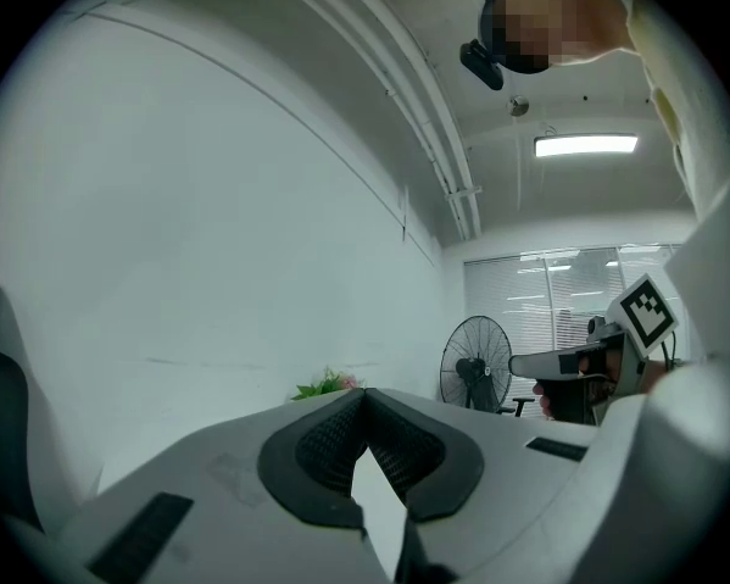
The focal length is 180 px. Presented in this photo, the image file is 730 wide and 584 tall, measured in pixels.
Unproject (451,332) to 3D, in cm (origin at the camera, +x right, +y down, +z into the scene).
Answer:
(108.3, 49.8, 214.3)

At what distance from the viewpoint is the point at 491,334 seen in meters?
1.137

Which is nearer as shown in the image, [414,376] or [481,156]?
[414,376]

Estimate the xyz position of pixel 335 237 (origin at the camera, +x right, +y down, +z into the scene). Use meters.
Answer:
(-0.132, -0.252, 0.813)

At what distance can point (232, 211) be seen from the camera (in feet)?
1.483

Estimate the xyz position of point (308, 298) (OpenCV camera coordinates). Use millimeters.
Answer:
(-210, 22, 668)

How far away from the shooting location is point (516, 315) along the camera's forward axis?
1.773 meters

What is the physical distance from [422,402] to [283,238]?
2.140ft

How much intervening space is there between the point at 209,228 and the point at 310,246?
363 mm

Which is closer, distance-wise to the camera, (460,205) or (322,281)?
(322,281)

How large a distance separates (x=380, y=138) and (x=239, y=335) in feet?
5.939

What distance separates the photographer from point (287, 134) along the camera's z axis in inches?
23.92

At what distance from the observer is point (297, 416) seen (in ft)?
0.230

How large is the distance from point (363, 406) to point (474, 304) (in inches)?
95.67

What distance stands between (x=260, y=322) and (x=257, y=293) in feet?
0.297

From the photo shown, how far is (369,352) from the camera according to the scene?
94.6 cm

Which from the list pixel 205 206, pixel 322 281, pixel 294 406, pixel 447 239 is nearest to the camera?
pixel 294 406

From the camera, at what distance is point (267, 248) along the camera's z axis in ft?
1.793

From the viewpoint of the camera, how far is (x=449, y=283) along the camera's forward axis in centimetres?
232.7

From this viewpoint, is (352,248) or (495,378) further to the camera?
(495,378)

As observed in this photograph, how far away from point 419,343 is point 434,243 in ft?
4.346

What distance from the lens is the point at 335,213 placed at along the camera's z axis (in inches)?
32.40

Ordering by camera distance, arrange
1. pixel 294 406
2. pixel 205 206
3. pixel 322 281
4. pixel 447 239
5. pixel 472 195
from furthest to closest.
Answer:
pixel 447 239, pixel 472 195, pixel 322 281, pixel 205 206, pixel 294 406
